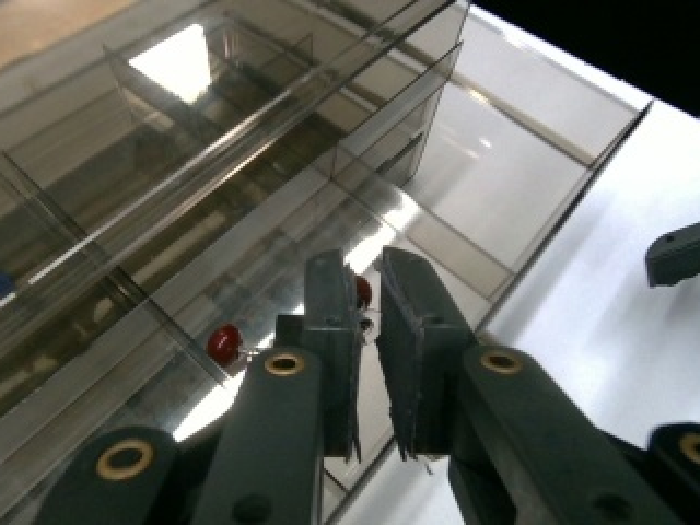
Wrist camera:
Camera-to-point x=432, y=84 range?
A. 0.100 meters B. 0.053 meters C. 0.191 meters
C
Which is closest to the camera between point x=613, y=351 and point x=670, y=193?
A. point x=613, y=351 B. point x=670, y=193
A
Looking at this photo, is point x=526, y=226 or point x=438, y=445 farther from where the picture was taken?
A. point x=438, y=445 B. point x=526, y=226
B
Check: point x=646, y=340 nearer than 0.1 meters to camera?
A. No B. Yes
A
What's the z-distance of point x=563, y=364 from the camera?
A. 0.851 meters B. 0.216 meters C. 1.690 meters D. 0.428 meters
B
Estimate the real-world distance between point x=526, y=226 and point x=563, y=364.
A. 0.073 meters B. 0.038 meters C. 0.020 meters D. 0.010 meters
A
Distance, point x=613, y=351 to point x=646, y=340, in metres?
0.018 meters
